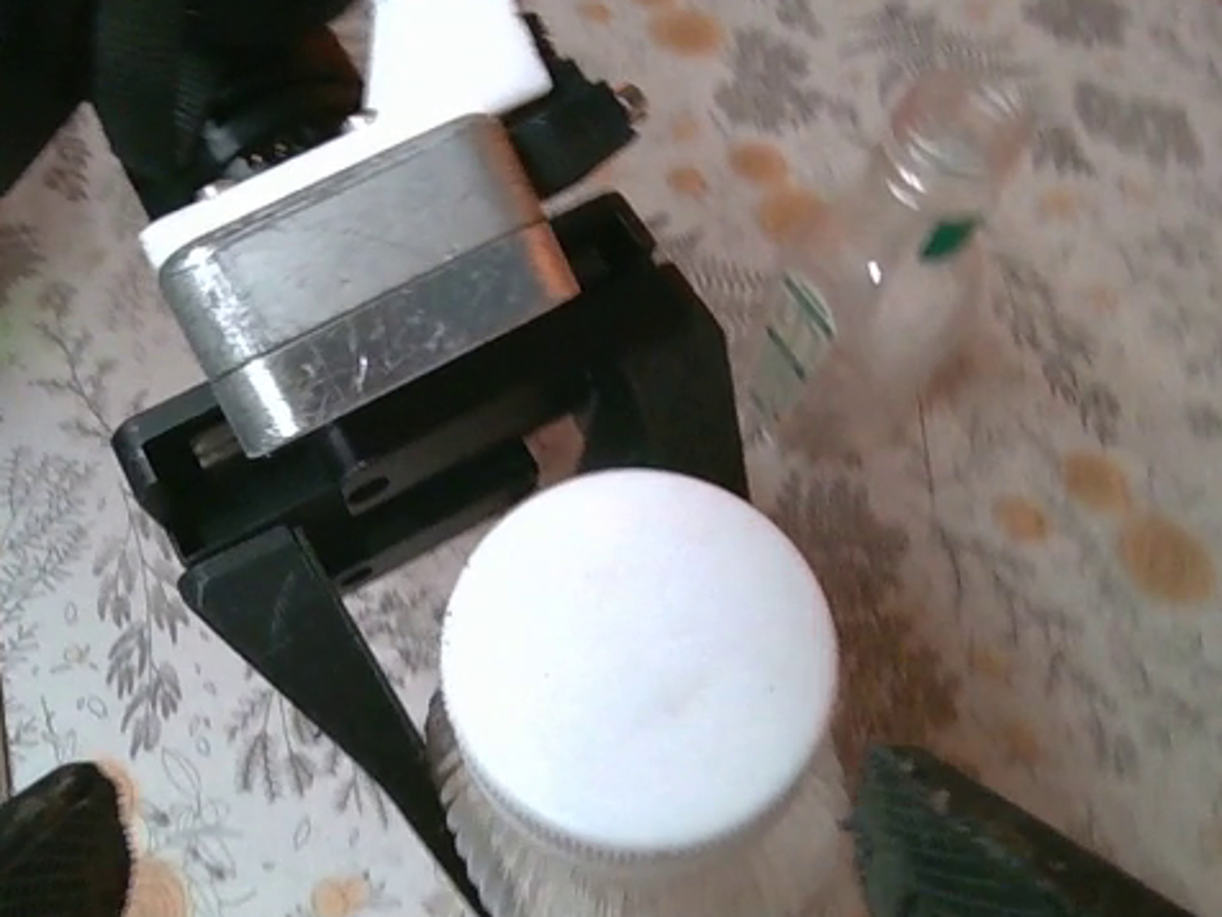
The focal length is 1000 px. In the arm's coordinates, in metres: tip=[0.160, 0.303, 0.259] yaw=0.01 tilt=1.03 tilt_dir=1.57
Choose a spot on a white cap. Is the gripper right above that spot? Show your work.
White cap: at (640, 651)
Where the gripper would land: (492, 801)
Gap right in the image ≈ 0.014 m
Gap up in the image ≈ 0.013 m
Image right, in the arm's axes = (cos(yaw), sin(yaw)) = (cos(0.01), sin(0.01)) = (1.000, 0.010)
Image up, in the arm's axes = (-sin(yaw), cos(yaw)) = (-0.010, 1.000)
Move = gap right * image right + gap up * image up = 0.014 * (1.000, 0.010) + 0.013 * (-0.010, 1.000) = (0.014, 0.013) m
Target = tip + move = (0.160, 0.303) + (0.014, 0.013) = (0.174, 0.316) m
Length of the move = sqrt(0.014^2 + 0.013^2) = 0.019 m
Lined up (within 0.02 m)? 0.019 < 0.02, so yes
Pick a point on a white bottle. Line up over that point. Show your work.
White bottle: at (869, 309)
Where the gripper would land: (492, 801)
Gap right in the image ≈ 0.133 m
Gap up in the image ≈ 0.198 m
Image right, in the arm's axes = (cos(yaw), sin(yaw)) = (cos(0.01), sin(0.01)) = (1.000, 0.010)
Image up, in the arm's axes = (-sin(yaw), cos(yaw)) = (-0.010, 1.000)
Move = gap right * image right + gap up * image up = 0.133 * (1.000, 0.010) + 0.198 * (-0.010, 1.000) = (0.131, 0.199) m
Target = tip + move = (0.160, 0.303) + (0.131, 0.199) = (0.291, 0.502) m
Length of the move = sqrt(0.131^2 + 0.199^2) = 0.238 m
Lined up already (within 0.02 m)? 0.238 >= 0.02, so no
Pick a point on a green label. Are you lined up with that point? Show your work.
Green label: at (948, 237)
Where the gripper would land: (492, 801)
Gap right in the image ≈ 0.147 m
Gap up in the image ≈ 0.200 m
Image right, in the arm's axes = (cos(yaw), sin(yaw)) = (cos(0.01), sin(0.01)) = (1.000, 0.010)
Image up, in the arm's axes = (-sin(yaw), cos(yaw)) = (-0.010, 1.000)
Move = gap right * image right + gap up * image up = 0.147 * (1.000, 0.010) + 0.200 * (-0.010, 1.000) = (0.145, 0.201) m
Target = tip + move = (0.160, 0.303) + (0.145, 0.201) = (0.305, 0.504) m
Length of the move = sqrt(0.145^2 + 0.201^2) = 0.248 m
Lined up (within 0.02 m)? 0.248 >= 0.02, so no
